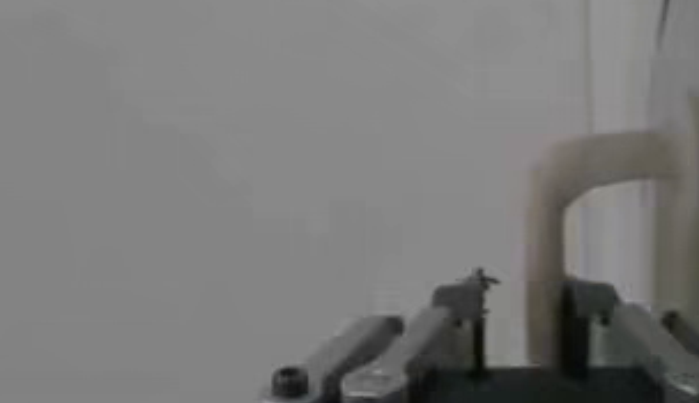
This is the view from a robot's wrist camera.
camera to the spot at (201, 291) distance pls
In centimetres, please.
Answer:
54.8 cm
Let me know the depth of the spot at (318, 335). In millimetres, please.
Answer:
546 mm
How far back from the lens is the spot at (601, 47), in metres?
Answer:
0.500 m
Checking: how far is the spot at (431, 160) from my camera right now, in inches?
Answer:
20.8 in
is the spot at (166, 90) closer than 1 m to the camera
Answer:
Yes
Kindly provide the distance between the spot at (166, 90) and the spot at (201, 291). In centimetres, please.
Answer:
13.8 cm
